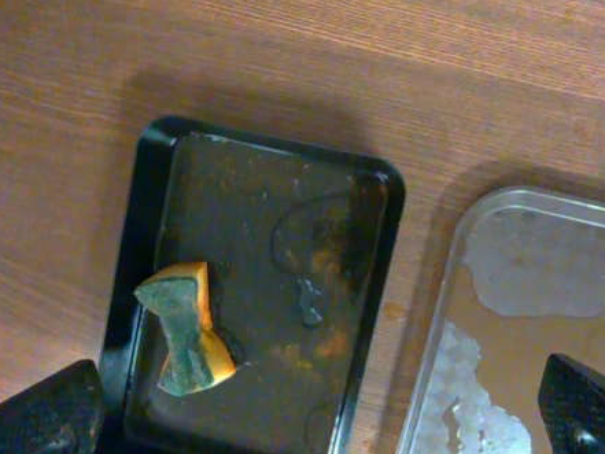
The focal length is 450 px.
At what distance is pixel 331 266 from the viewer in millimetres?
339

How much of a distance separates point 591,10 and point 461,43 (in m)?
0.093

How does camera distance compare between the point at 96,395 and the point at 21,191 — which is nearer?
the point at 96,395

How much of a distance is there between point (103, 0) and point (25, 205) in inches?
6.93

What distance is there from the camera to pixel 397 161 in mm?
328

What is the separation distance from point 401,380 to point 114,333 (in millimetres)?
219

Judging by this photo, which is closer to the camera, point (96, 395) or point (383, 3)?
point (96, 395)

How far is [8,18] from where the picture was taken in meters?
0.367

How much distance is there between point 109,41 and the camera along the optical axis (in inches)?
14.00

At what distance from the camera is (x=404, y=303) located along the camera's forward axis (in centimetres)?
33.4

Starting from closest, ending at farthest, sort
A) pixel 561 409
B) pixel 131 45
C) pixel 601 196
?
pixel 561 409 → pixel 601 196 → pixel 131 45

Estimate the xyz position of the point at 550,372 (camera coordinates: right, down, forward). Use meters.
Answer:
(0.052, 0.030, 0.090)

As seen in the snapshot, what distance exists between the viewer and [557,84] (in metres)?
0.308

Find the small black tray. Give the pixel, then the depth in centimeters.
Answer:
(269, 140), 32.5 centimeters

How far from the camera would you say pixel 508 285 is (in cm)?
32.2

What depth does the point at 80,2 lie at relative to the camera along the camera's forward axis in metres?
0.357

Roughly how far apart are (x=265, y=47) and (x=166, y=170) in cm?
12.1

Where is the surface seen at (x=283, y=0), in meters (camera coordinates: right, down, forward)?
(-0.014, -0.170, 0.333)
